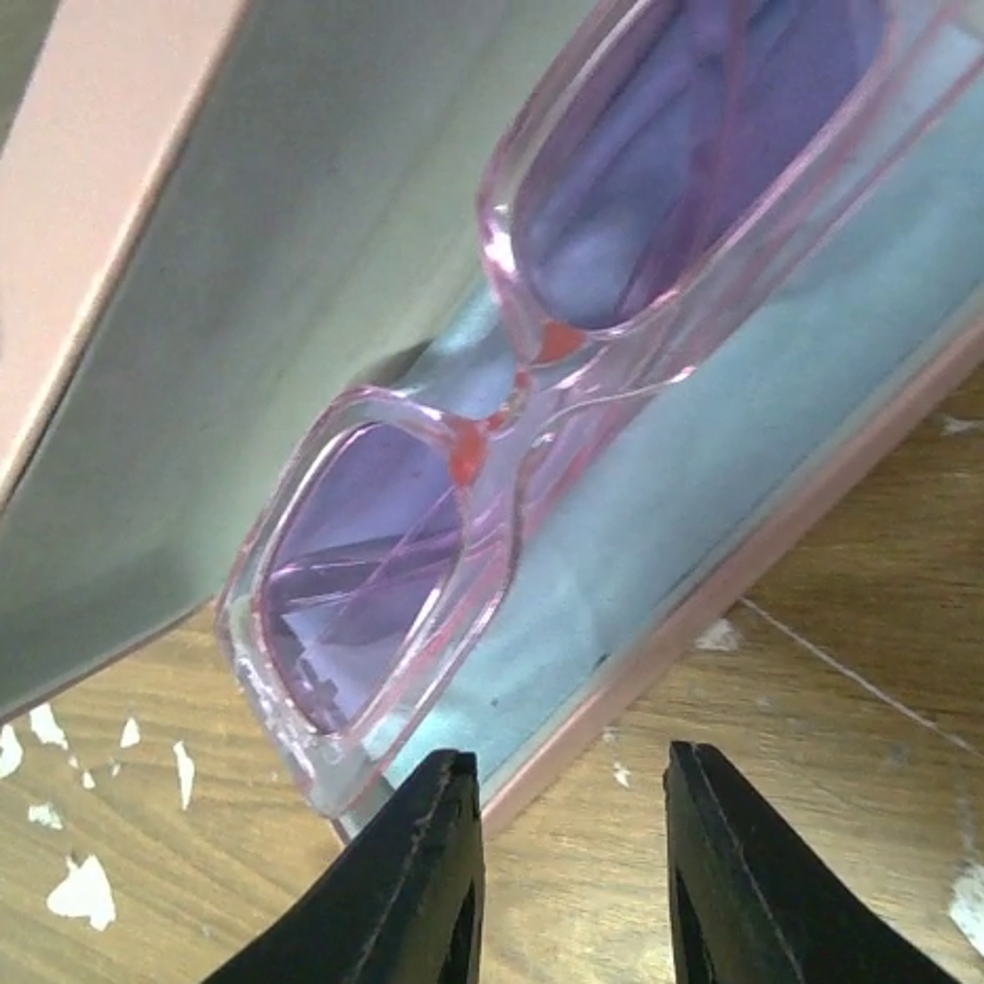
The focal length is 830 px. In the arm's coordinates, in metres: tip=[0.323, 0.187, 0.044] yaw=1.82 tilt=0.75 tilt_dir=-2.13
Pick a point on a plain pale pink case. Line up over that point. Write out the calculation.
Plain pale pink case: pixel (117, 110)
Spot straight below the gripper: (696, 740)
Offset right in the image ≈ -0.013 m
Offset up in the image ≈ 0.064 m
Image right, in the arm's axes = (cos(yaw), sin(yaw)) = (cos(1.82), sin(1.82)) = (-0.247, 0.969)
Image up, in the arm's axes = (-sin(yaw), cos(yaw)) = (-0.969, -0.247)
Move = offset right × image right + offset up × image up = -0.013 × (-0.247, 0.969) + 0.064 × (-0.969, -0.247) = (-0.059, -0.028) m
Target = tip + move = (0.323, 0.187) + (-0.059, -0.028) = (0.264, 0.159) m
Distance to move = √((-0.059)² + (-0.028)²) = 0.065 m
Already lined up (within 0.02 m)? 0.065 ≥ 0.02, so no
